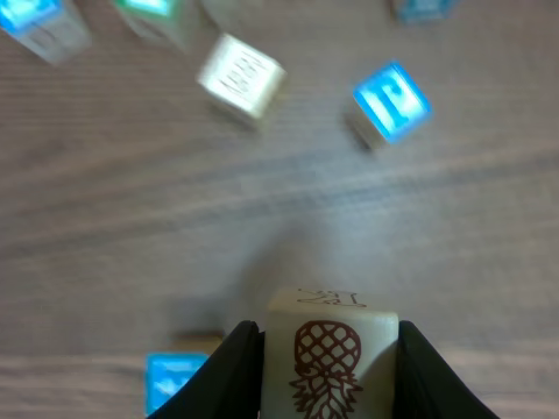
From the lens, pixel x=128, y=328 is about 21.6 centimeters away.
Relative to the camera, pixel x=232, y=326 sits at a depth of 21.3 centimeters.
From where the picture was taken, pixel x=197, y=304 is about 21.5 centimeters away.
The distance from the camera to pixel x=445, y=268 is 20.9 centimeters.
The distance from the camera to pixel x=2, y=144 comes out to 22.8 centimeters.
